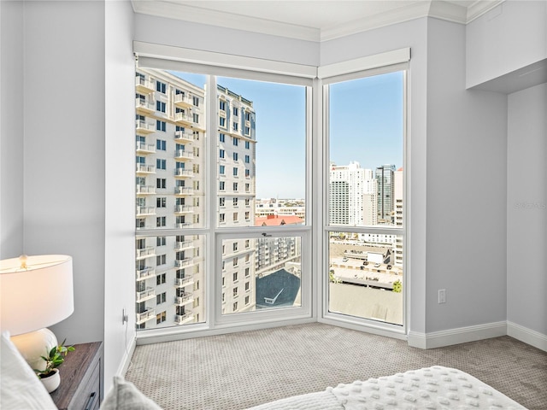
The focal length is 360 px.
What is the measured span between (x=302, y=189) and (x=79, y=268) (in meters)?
2.08

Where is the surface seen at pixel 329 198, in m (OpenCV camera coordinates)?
(0.52, -0.06, 3.41)

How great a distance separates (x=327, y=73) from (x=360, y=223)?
139cm

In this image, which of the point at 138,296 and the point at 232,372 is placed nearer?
the point at 232,372

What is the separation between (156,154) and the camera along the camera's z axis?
2996mm

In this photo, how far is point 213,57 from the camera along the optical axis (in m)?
3.06

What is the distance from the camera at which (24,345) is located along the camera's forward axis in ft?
4.39

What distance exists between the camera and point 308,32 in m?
3.27

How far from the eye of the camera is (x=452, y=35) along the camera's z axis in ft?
9.70

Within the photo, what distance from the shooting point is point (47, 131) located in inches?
72.7

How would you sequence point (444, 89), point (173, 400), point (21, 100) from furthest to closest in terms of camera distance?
point (444, 89) → point (173, 400) → point (21, 100)

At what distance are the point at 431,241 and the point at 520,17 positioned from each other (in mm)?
1715

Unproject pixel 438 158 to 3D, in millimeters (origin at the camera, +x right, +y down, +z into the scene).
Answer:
(1325, -373, 2924)

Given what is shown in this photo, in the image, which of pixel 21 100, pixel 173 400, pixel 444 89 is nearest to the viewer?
pixel 21 100

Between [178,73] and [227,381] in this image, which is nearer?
[227,381]

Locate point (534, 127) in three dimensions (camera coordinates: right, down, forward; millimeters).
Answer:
(2101, -622, 2936)

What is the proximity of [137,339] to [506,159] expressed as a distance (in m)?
3.45

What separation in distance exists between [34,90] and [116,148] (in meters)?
0.52

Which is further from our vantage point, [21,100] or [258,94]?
[258,94]

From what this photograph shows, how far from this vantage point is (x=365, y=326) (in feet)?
10.5

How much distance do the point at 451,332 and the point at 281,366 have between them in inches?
57.3

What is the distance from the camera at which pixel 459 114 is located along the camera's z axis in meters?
2.98

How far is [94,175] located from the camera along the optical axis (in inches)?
75.0
